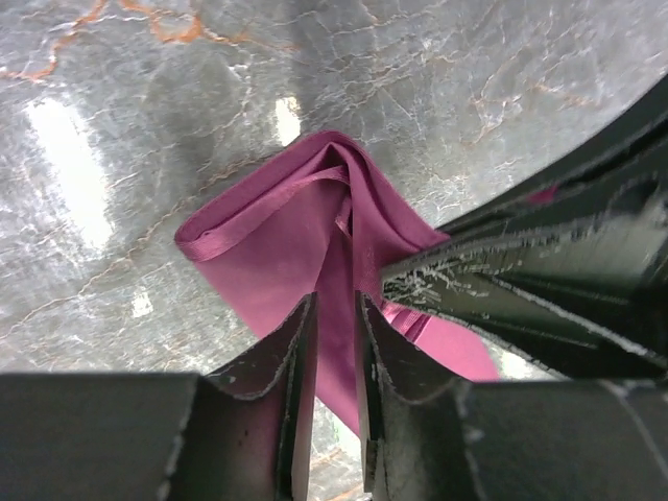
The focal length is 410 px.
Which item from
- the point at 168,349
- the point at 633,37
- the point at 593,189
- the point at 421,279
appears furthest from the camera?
the point at 633,37

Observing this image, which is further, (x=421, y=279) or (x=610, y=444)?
(x=421, y=279)

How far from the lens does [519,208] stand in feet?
0.36

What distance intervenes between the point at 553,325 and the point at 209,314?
0.14 m

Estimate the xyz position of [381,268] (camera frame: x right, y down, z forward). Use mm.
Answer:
(14, 6, 140)

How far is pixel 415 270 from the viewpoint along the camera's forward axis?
0.411 feet

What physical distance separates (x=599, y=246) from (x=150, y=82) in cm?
14.6

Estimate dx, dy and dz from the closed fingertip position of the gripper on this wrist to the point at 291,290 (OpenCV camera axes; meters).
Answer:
(-0.019, -0.002, 0.023)

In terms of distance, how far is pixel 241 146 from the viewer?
16.1cm

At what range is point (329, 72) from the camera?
162mm

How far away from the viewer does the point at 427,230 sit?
13.2 centimetres

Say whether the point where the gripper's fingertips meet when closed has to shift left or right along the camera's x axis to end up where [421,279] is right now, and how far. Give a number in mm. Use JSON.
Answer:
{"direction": "right", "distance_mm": 27}

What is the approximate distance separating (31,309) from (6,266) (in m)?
0.02

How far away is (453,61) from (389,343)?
0.455 feet

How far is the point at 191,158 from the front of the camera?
6.15 inches

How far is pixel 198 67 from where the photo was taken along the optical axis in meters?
0.14

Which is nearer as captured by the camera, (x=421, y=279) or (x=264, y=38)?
(x=421, y=279)

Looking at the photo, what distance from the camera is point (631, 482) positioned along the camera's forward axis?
0.03 meters

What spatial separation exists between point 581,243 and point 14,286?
0.19m

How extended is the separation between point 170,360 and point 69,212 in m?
0.08

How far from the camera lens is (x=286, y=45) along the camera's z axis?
0.15m

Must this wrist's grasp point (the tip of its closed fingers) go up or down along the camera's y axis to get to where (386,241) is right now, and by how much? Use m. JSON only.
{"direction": "up", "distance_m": 0.022}

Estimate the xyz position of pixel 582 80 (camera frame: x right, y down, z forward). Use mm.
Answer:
(126, -89, 210)

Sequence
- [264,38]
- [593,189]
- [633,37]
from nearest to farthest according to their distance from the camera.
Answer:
[593,189]
[264,38]
[633,37]

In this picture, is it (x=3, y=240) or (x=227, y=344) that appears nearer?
(x=3, y=240)

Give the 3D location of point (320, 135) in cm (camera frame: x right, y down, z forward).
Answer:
(-0.8, -4.7, 16.4)

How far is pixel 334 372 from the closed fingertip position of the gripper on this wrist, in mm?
54
